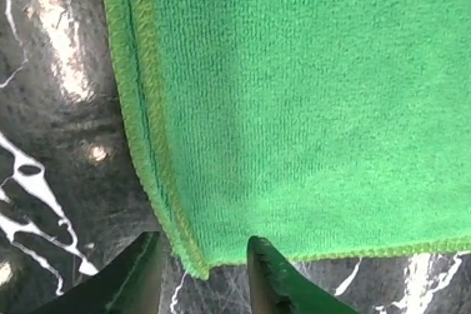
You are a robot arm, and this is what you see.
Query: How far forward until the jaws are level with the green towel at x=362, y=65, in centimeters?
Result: 4.0 centimeters
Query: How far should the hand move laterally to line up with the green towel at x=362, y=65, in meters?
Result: 0.047 meters to the right
